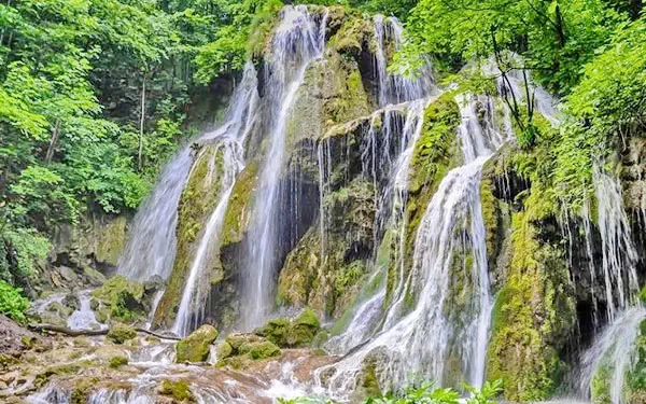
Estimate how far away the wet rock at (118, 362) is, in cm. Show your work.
Opposite edges: (108, 365), (128, 358)
Real span ≈ 30.5 cm
Apparent span = √((128 - 108)² + (365 - 358)²) = 21 px
Focal length ≈ 540 px
Depth = focal length · real span / apparent span = 540 · 30.5 / 21 = 784.3 cm
